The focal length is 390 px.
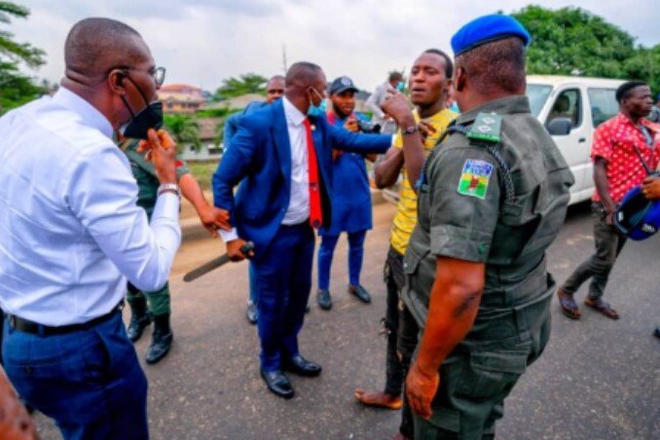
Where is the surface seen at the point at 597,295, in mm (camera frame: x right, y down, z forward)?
(2386, 674, 3524)

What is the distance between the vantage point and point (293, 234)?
242 cm

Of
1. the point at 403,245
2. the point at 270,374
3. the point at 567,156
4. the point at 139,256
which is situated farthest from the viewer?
the point at 567,156

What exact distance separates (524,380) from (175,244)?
8.23 feet

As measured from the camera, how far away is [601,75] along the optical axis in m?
16.8

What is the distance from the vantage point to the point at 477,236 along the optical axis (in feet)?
3.73

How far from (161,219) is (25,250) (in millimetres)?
400

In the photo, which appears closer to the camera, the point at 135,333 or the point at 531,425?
the point at 531,425

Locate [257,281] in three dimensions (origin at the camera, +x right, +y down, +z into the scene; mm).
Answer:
(-464, 393, 2450)

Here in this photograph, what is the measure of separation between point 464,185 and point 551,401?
210 centimetres

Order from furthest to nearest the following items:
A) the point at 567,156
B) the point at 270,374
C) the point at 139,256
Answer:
the point at 567,156
the point at 270,374
the point at 139,256

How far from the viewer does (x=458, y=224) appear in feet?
3.75

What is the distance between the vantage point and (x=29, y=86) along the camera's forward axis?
13.0 metres

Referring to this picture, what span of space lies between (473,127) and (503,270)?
1.59 feet

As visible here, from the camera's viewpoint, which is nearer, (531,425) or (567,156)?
(531,425)

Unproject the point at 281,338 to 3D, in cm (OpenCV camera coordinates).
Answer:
(-34, 82, 268)

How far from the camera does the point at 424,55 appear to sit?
2.11m

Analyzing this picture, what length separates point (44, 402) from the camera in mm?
1321

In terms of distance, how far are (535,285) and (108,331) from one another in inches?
59.8

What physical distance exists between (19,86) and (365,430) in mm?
16131

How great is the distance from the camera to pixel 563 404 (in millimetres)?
2481

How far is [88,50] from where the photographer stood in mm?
1207

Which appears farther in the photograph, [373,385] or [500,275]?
[373,385]
